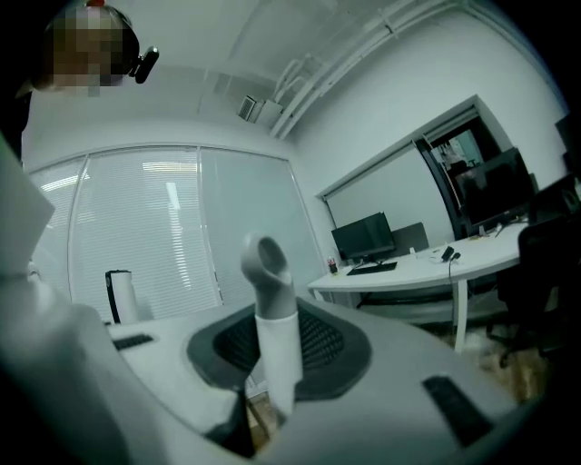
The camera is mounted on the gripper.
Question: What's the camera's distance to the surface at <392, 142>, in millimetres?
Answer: I'd say 986 mm.

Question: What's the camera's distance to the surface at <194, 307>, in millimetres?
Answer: I'd say 783 mm.

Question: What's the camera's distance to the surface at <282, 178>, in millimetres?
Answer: I'd say 1658 mm.

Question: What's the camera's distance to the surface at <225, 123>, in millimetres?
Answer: I'd say 1409 mm.

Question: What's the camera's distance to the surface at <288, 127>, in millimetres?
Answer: I'd say 1700 mm.

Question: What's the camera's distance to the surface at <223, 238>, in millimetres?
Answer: I'd say 1063 mm.

